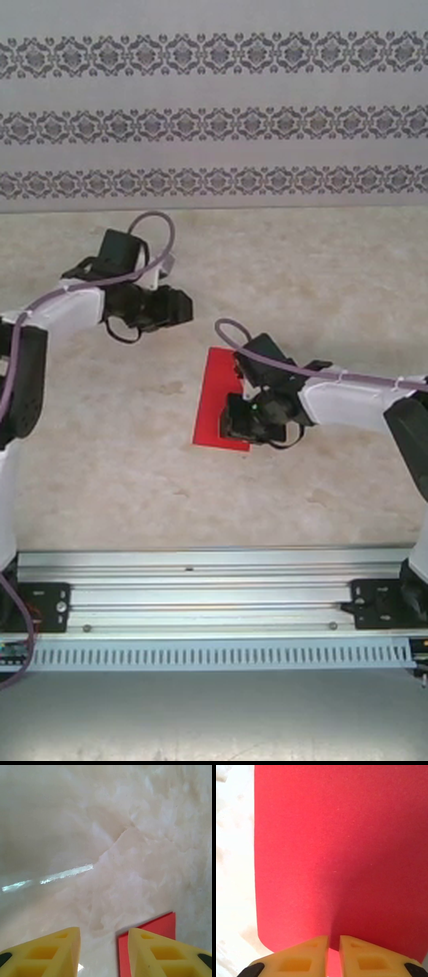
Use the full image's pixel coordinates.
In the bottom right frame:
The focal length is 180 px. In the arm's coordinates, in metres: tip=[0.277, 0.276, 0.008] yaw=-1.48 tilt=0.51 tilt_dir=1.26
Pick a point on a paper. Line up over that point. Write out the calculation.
Paper: at (352, 855)
Going straight down, the gripper lands at: (335, 944)
Gap right in the image ≈ 0.009 m
Gap up in the image ≈ 0.047 m
Image right, in the arm's axes = (cos(yaw), sin(yaw)) = (cos(-1.48), sin(-1.48)) = (0.091, -0.996)
Image up, in the arm's axes = (-sin(yaw), cos(yaw)) = (0.996, 0.091)
Move = gap right × image right + gap up × image up = 0.009 × (0.091, -0.996) + 0.047 × (0.996, 0.091) = (0.048, -0.005) m
Goal = tip + move = (0.277, 0.276) + (0.048, -0.005) = (0.325, 0.271) m
Distance to move = √(0.048² + (-0.005)²) = 0.048 m
Lined up before moving (within 0.02 m)? 0.048 ≥ 0.02, so no
